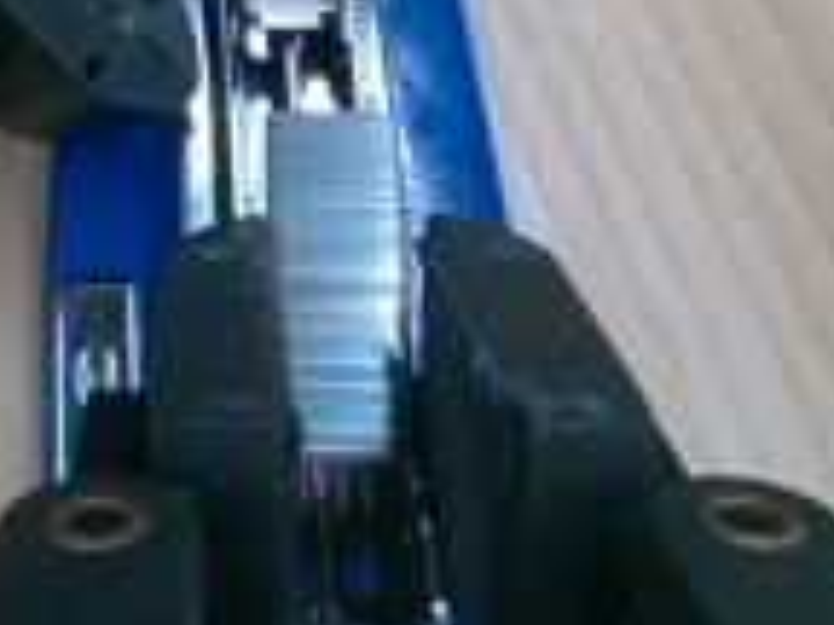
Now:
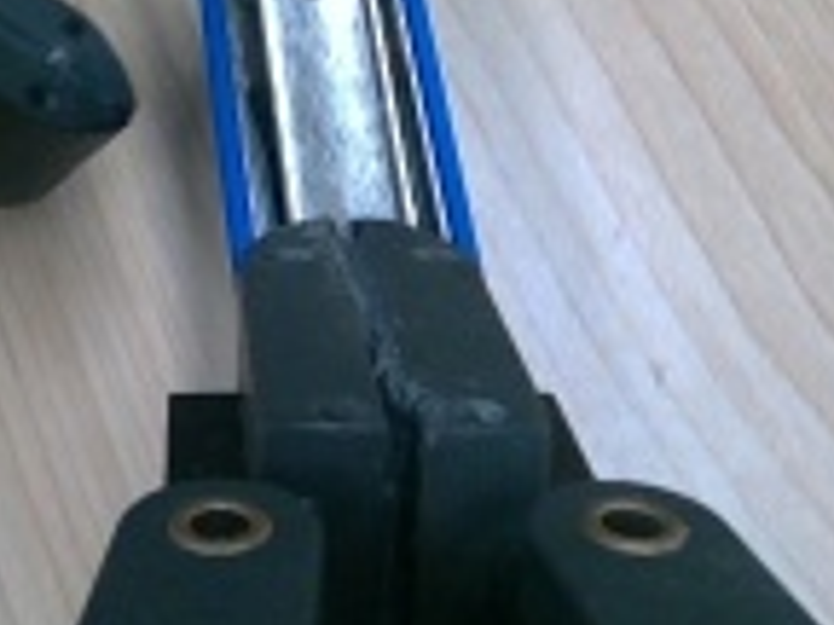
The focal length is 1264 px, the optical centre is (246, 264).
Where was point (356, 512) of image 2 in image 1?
on the gripper
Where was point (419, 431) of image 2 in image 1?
on the gripper
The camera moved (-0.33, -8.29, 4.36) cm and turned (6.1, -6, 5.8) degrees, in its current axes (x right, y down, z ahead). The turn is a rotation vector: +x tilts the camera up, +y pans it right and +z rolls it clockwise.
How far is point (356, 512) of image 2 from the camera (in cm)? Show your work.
Match in image 1: it moves with the camera, so can't triangulate
Estimated depth ≈ 7.7 cm
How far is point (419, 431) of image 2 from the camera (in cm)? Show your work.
Match in image 1: it moves with the camera, so can't triangulate
Estimated depth ≈ 7.4 cm
